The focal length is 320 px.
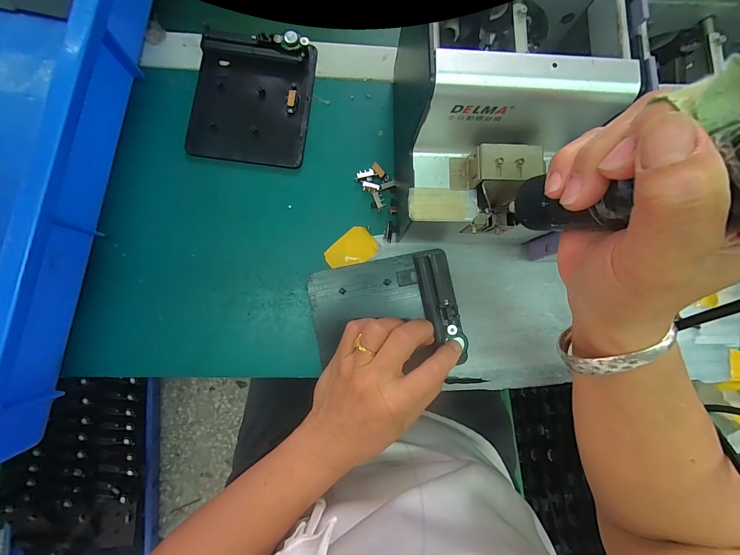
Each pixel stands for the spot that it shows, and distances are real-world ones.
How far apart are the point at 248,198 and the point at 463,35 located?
22.9cm

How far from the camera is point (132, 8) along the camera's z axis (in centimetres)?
29.1

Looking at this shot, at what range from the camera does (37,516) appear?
84.6 cm

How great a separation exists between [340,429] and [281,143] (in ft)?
0.87

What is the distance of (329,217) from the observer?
0.31 metres

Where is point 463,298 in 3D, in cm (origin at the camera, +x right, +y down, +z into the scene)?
(9.0, 2.1, 31.1)

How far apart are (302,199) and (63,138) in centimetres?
17.7

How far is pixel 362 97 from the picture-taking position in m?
0.33

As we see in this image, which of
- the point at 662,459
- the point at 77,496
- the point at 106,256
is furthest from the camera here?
the point at 77,496

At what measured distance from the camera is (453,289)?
309 mm

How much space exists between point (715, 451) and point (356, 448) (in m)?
0.23

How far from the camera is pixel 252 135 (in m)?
0.31

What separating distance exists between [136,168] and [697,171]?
382 millimetres

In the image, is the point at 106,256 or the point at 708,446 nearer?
the point at 708,446

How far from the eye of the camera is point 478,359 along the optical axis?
0.30 metres

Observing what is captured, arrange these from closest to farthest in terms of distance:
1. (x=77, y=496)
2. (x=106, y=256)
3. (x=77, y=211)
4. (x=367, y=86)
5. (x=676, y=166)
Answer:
(x=676, y=166)
(x=77, y=211)
(x=106, y=256)
(x=367, y=86)
(x=77, y=496)

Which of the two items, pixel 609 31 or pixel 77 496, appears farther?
pixel 77 496

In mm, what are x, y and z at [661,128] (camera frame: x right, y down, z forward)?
(98, -50, 109)

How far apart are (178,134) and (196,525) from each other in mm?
342

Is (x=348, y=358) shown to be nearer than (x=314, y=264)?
Yes

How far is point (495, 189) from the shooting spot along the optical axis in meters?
0.24

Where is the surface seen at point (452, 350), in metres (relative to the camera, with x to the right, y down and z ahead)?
(0.069, 0.061, 0.269)

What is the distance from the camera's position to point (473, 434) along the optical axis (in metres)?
0.42
